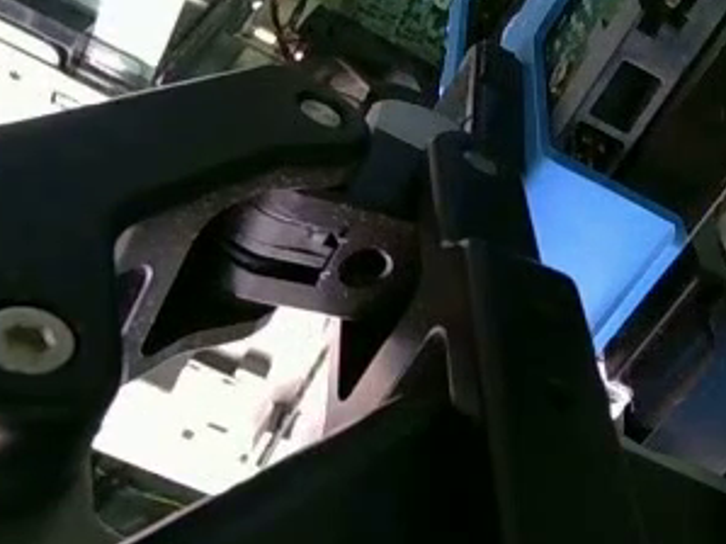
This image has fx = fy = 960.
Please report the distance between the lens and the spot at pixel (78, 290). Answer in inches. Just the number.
3.1
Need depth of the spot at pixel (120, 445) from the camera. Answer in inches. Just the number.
25.8
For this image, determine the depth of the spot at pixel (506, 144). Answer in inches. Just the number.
5.1
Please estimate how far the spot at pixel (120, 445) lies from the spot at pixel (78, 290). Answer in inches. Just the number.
23.7
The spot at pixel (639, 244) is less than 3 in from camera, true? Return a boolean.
false
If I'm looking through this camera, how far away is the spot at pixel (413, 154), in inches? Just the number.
4.7
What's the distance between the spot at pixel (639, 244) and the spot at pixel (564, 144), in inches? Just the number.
0.7
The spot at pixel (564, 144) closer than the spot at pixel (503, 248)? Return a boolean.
false
